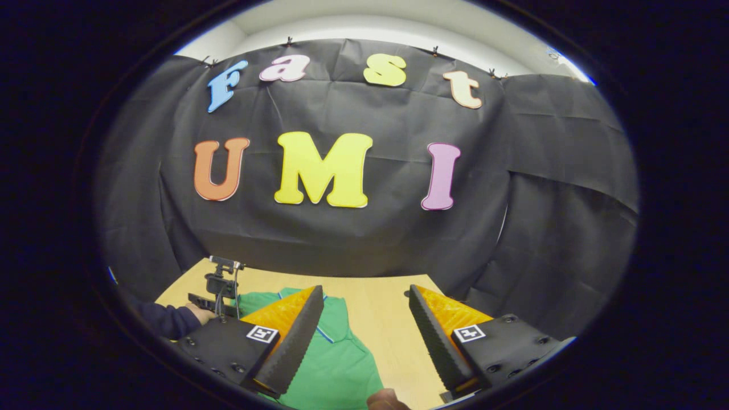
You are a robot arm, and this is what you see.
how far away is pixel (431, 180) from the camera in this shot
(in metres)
0.700 m.
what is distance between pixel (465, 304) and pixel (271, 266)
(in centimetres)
109.5 cm.
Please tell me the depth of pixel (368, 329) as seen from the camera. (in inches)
17.4 in.
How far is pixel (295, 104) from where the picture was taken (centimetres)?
61.3 cm.
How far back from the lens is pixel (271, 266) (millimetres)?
689 mm.
